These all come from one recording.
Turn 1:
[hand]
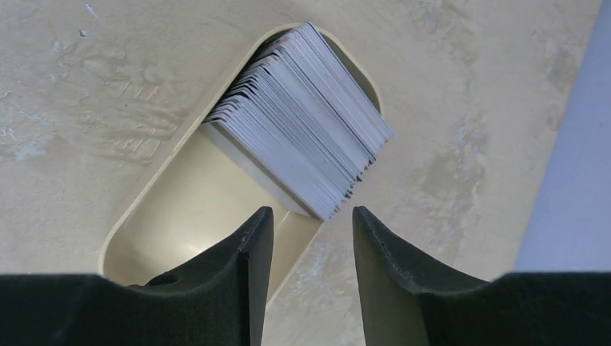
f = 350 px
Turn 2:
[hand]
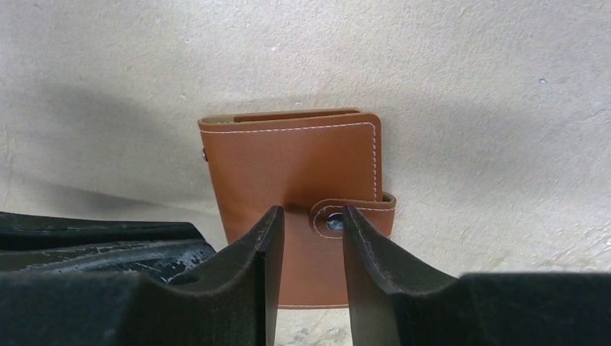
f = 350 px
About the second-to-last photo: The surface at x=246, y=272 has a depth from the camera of 9.1 cm.
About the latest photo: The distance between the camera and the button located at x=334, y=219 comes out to 16.5 cm.
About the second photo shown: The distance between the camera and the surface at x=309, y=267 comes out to 18.1 cm.
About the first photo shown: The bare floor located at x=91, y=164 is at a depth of 19.7 cm.
